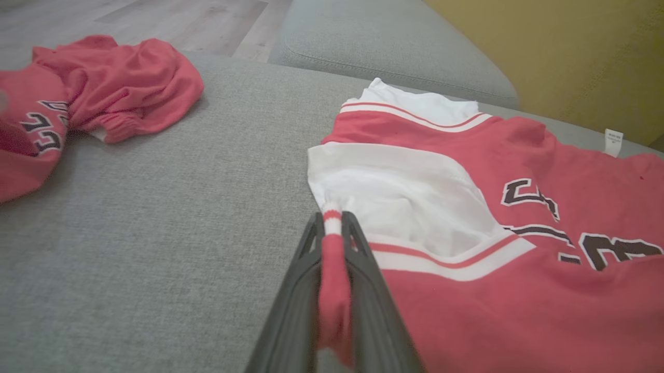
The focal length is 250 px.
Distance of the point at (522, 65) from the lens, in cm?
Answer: 60.7cm
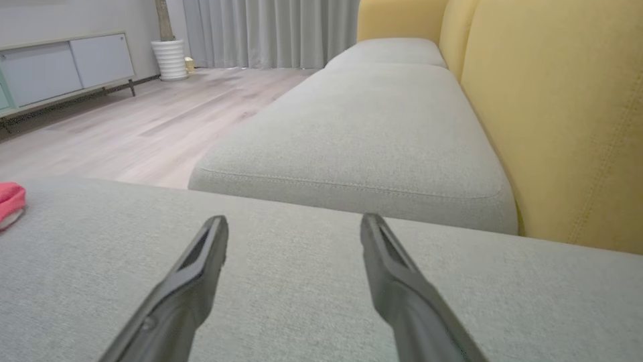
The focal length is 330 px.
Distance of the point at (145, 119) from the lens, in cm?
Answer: 206.4cm
